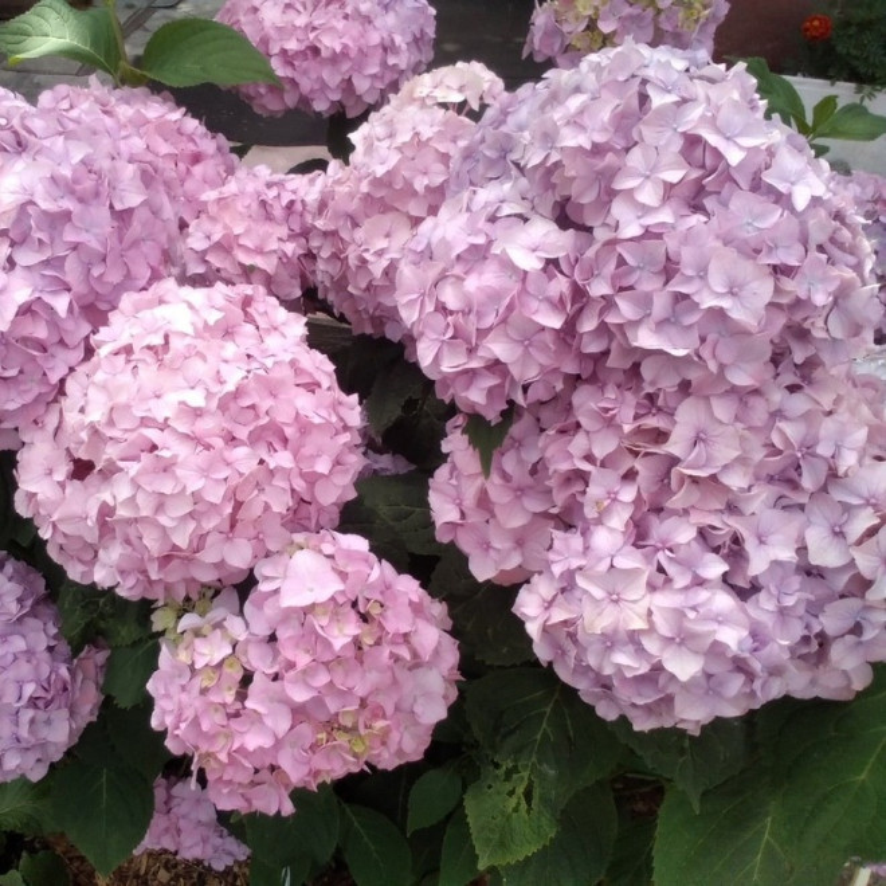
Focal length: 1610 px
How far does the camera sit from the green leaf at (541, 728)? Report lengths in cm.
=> 82.6 centimeters
